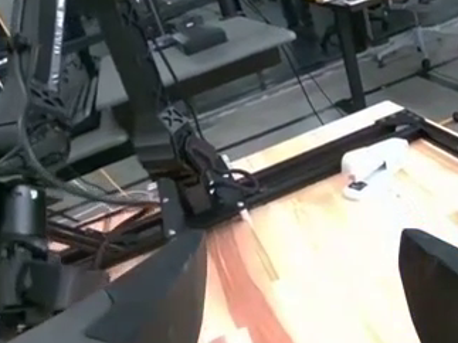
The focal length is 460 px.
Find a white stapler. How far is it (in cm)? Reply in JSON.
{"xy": [372, 163], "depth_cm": 65.7}
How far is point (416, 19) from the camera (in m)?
3.66
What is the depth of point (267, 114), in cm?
350.9
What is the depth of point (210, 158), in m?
0.68
